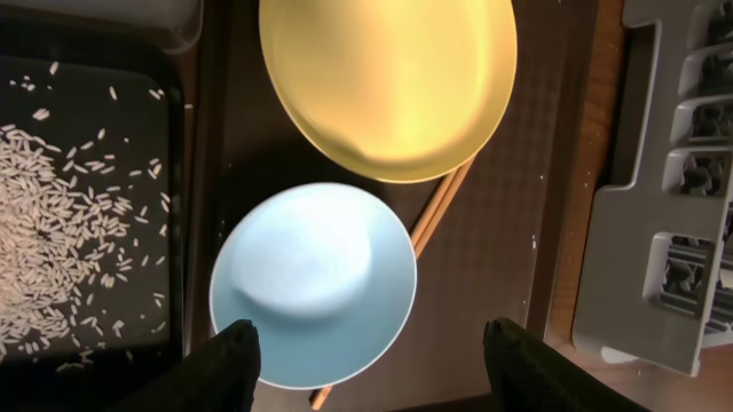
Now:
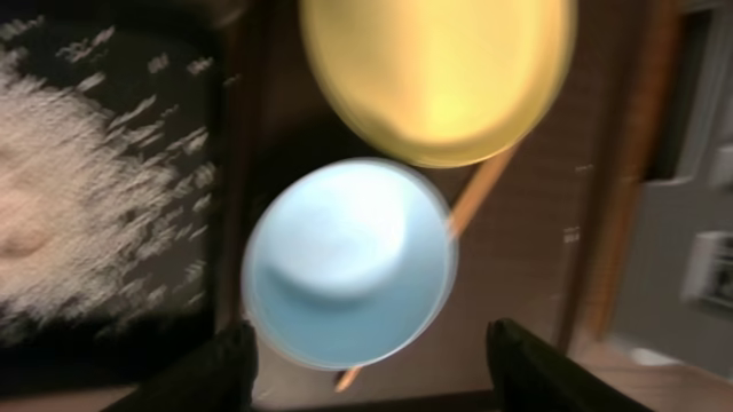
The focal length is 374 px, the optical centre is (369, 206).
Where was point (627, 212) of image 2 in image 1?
[587, 217]
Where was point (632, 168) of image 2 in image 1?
[588, 175]
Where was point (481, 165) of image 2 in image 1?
[445, 179]
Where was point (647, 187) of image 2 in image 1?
[602, 192]
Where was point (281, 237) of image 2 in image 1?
[246, 261]
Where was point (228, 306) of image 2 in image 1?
[195, 333]
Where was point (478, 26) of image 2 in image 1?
[433, 46]
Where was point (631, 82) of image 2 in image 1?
[583, 94]
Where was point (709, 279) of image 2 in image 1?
[663, 278]
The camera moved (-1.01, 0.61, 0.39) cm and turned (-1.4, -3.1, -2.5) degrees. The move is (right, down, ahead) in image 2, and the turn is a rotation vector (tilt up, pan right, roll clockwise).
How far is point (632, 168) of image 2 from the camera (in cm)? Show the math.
Match in image 1: (588, 175)
Lens distortion: small
Corrected for the turn = (588, 175) rotated by (1.4, 3.1, 2.5) degrees = (618, 175)
Parallax in x = 618 - 632 = -14 px
Pixels from centre = 618 - 369 = 249 px
Depth = (focal length * move right - pixels from centre * move ahead) / parallax = (374 * (-1.01) - 249 * 0.39) / (-14) = (-377.74 - 97.11) / (-14) = -474.85 / (-14) = 33.9 cm
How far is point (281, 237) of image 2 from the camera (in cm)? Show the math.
Match in image 1: (246, 261)
Lens distortion: small
Corrected for the turn = (246, 261) rotated by (1.4, 3.1, 2.5) degrees = (266, 246)
Parallax in x = 266 - 281 = -15 px
Pixels from centre = 266 - 369 = -103 px
Depth = (focal length * move right - pixels from centre * move ahead) / parallax = (374 * (-1.01) - (-103) * 0.39) / (-15) = (-377.74 - (-40.17)) / (-15) = -337.57 / (-15) = 22.5 cm
